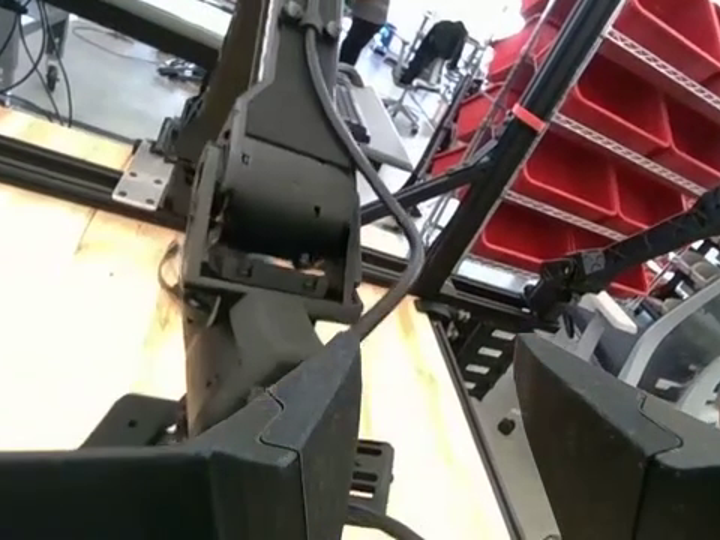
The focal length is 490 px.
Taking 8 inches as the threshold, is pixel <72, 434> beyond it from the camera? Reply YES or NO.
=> YES.
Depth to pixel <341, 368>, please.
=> Close to 8.4 centimeters.
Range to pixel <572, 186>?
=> 204.9 centimeters.
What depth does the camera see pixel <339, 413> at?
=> 7.9 centimeters or so.
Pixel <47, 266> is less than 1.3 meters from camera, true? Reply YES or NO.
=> YES.
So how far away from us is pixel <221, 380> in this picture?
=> The depth is 19.1 centimeters.
